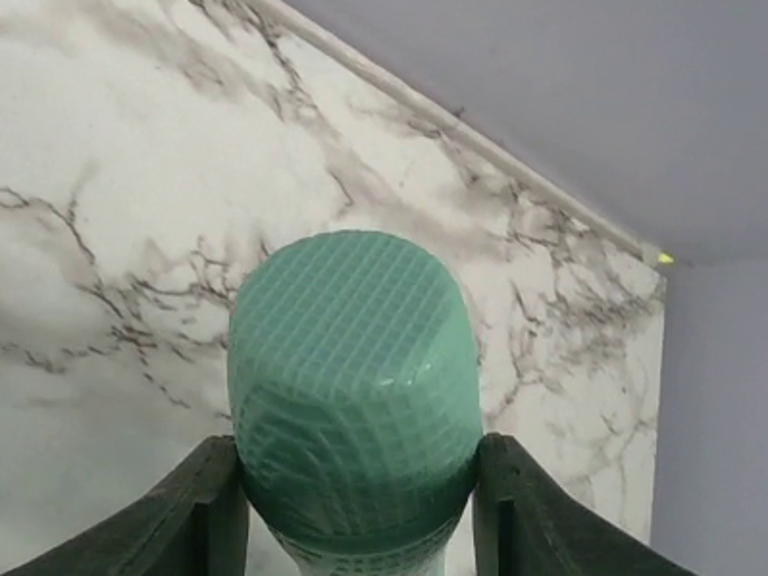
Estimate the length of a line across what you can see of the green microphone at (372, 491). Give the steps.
Actual size ≈ 3.8 cm
Edge pixels: (251, 500), (472, 484)
Size in pixels = √((472 - 251)² + (500 - 484)²) = 222 px
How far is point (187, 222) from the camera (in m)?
0.232
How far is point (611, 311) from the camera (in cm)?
45.2
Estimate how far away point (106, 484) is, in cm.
21.1
